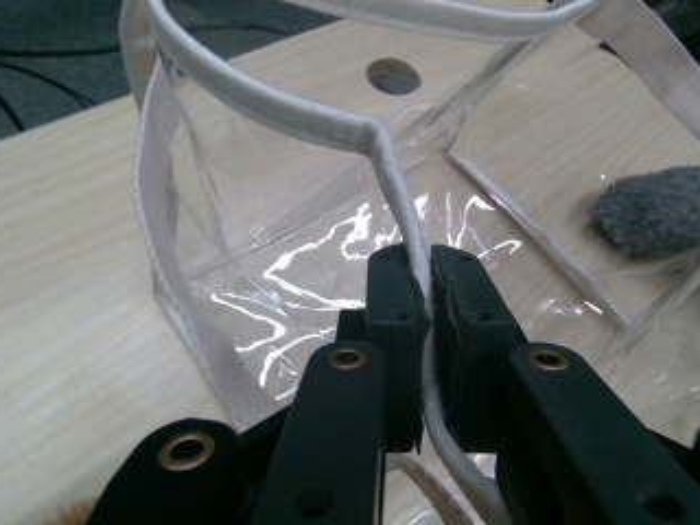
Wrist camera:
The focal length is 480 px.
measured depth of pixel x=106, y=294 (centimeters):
29.1
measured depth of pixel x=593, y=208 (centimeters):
35.1
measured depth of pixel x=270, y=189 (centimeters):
34.3
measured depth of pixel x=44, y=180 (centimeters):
32.2
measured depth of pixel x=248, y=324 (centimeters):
29.8
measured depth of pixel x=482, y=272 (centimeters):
9.6
